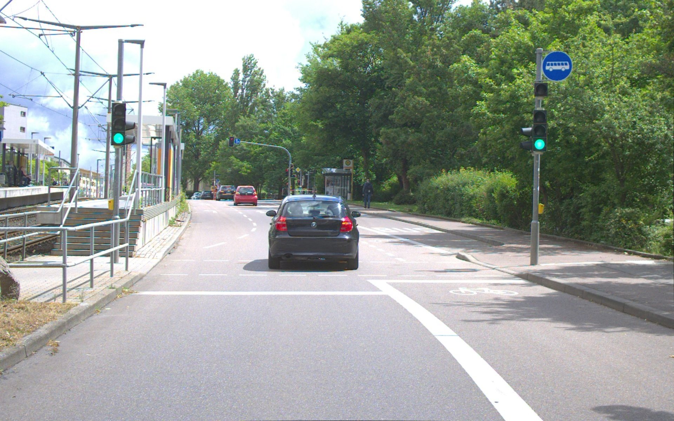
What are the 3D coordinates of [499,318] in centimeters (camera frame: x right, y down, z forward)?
(199, 134, 1452)

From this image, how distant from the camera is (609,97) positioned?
29.0 m

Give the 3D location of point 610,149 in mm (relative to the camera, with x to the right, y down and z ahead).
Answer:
(7448, -1512, 32455)

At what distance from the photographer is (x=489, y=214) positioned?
170 ft

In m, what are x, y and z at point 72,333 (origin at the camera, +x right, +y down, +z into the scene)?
(-2.69, 1.30, 12.33)

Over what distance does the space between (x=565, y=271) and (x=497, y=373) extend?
1204cm

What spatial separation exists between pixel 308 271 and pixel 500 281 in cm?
386

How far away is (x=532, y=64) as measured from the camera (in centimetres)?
3588

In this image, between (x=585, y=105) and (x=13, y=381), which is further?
(x=585, y=105)

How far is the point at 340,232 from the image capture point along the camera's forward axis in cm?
2155

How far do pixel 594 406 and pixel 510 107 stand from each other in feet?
86.2

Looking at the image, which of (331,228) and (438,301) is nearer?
(438,301)

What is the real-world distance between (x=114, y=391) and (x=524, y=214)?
117 ft

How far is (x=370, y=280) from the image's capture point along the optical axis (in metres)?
20.4

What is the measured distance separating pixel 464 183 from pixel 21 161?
34.7m

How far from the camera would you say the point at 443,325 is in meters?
13.6

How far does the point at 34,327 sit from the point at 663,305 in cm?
773

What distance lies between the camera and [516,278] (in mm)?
21131

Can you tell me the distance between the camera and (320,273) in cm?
2165

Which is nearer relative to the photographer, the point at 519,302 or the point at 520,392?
the point at 520,392

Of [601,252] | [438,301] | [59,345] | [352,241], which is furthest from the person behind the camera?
[601,252]

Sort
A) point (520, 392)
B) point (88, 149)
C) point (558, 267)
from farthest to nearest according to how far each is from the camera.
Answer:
point (88, 149)
point (558, 267)
point (520, 392)

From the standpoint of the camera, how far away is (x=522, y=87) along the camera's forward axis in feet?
111
